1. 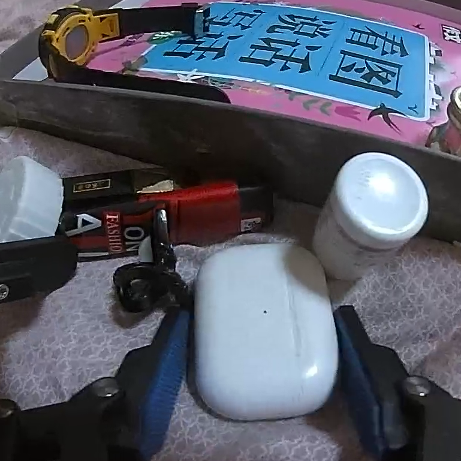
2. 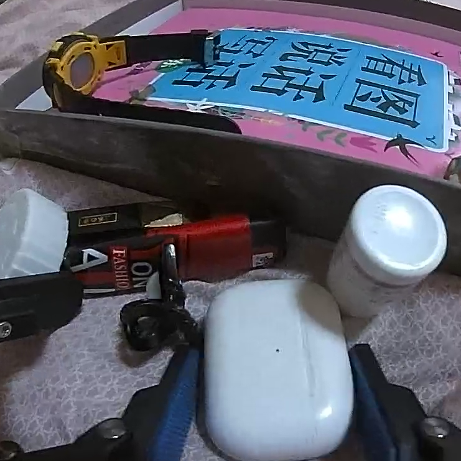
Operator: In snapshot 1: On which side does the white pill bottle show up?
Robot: Right.
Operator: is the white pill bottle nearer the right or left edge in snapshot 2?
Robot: Right.
